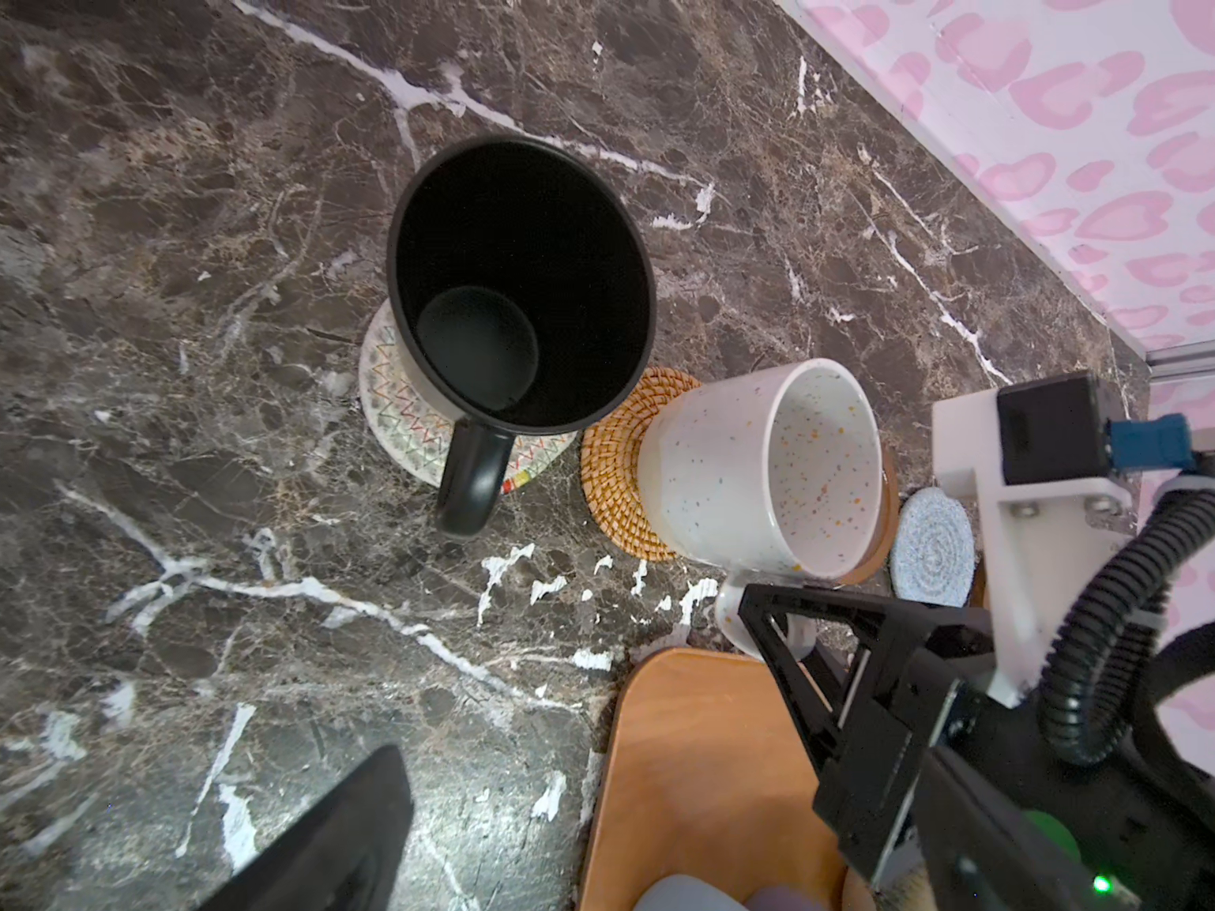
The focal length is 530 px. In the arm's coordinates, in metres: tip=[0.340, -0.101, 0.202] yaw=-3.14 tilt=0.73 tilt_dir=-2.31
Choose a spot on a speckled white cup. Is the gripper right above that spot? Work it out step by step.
Speckled white cup: at (764, 468)
Going straight down, the gripper lands at: (456, 600)
Error right in the image ~ 0.092 m
Error up in the image ~ 0.057 m
Image right, in the arm's axes = (cos(yaw), sin(yaw)) = (cos(-3.14), sin(-3.14)) = (-1.000, -0.002)
Image up, in the arm's axes = (-sin(yaw), cos(yaw)) = (0.002, -1.000)
Move = error right * image right + error up * image up = 0.092 * (-1.000, -0.002) + 0.057 * (0.002, -1.000) = (-0.092, -0.057) m
Goal = tip + move = (0.340, -0.101) + (-0.092, -0.057) = (0.248, -0.158) m
Length of the move = sqrt((-0.092)**2 + (-0.057)**2) = 0.108 m
Lined up (within 0.02 m)? 0.108 >= 0.02, so no
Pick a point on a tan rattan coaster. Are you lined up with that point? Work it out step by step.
Tan rattan coaster: at (612, 476)
Going straight down, the gripper lands at: (456, 600)
Error right in the image ~ 0.079 m
Error up in the image ~ 0.059 m
Image right, in the arm's axes = (cos(yaw), sin(yaw)) = (cos(-3.14), sin(-3.14)) = (-1.000, -0.002)
Image up, in the arm's axes = (-sin(yaw), cos(yaw)) = (0.002, -1.000)
Move = error right * image right + error up * image up = 0.079 * (-1.000, -0.002) + 0.059 * (0.002, -1.000) = (-0.079, -0.059) m
Goal = tip + move = (0.340, -0.101) + (-0.079, -0.059) = (0.261, -0.160) m
Length of the move = sqrt((-0.079)**2 + (-0.059)**2) = 0.099 m
Lined up (within 0.02 m)? 0.099 >= 0.02, so no
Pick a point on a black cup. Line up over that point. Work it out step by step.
Black cup: at (519, 279)
Going straight down, the gripper lands at: (456, 600)
Error right in the image ~ 0.018 m
Error up in the image ~ 0.140 m
Image right, in the arm's axes = (cos(yaw), sin(yaw)) = (cos(-3.14), sin(-3.14)) = (-1.000, -0.002)
Image up, in the arm's axes = (-sin(yaw), cos(yaw)) = (0.002, -1.000)
Move = error right * image right + error up * image up = 0.018 * (-1.000, -0.002) + 0.140 * (0.002, -1.000) = (-0.018, -0.140) m
Goal = tip + move = (0.340, -0.101) + (-0.018, -0.140) = (0.322, -0.241) m
Length of the move = sqrt((-0.018)**2 + (-0.140)**2) = 0.141 m
Already lined up (within 0.02 m)? 0.141 >= 0.02, so no
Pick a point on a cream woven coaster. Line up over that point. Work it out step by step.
Cream woven coaster: at (396, 411)
Going straight down, the gripper lands at: (456, 600)
Error right in the image ~ -0.029 m
Error up in the image ~ 0.084 m
Image right, in the arm's axes = (cos(yaw), sin(yaw)) = (cos(-3.14), sin(-3.14)) = (-1.000, -0.002)
Image up, in the arm's axes = (-sin(yaw), cos(yaw)) = (0.002, -1.000)
Move = error right * image right + error up * image up = -0.029 * (-1.000, -0.002) + 0.084 * (0.002, -1.000) = (0.029, -0.084) m
Goal = tip + move = (0.340, -0.101) + (0.029, -0.084) = (0.369, -0.185) m
Length of the move = sqrt(0.029**2 + (-0.084)**2) = 0.089 m
Already lined up (within 0.02 m)? 0.089 >= 0.02, so no
